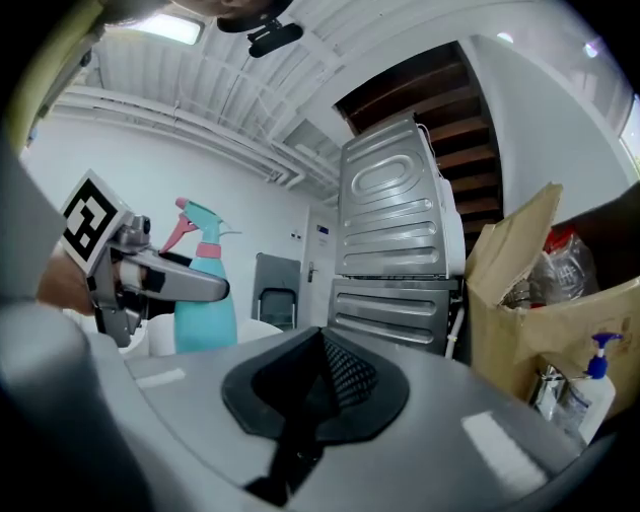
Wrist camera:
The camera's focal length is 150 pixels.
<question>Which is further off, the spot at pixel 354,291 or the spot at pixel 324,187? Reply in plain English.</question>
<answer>The spot at pixel 324,187 is deeper.</answer>
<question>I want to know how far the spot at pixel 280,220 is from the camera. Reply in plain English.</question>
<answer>It's roughly 7.1 ft from the lens.</answer>
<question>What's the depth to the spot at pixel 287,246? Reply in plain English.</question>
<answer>About 7.3 ft.</answer>
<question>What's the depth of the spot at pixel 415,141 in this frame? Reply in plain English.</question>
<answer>Maybe 1.7 ft.</answer>
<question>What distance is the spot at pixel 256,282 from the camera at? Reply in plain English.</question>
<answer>Roughly 5.5 ft from the viewpoint.</answer>
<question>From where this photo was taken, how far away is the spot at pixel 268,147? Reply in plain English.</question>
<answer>It's about 5.2 ft away.</answer>
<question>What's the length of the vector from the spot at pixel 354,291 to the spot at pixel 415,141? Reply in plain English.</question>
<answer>2.4 ft or so.</answer>
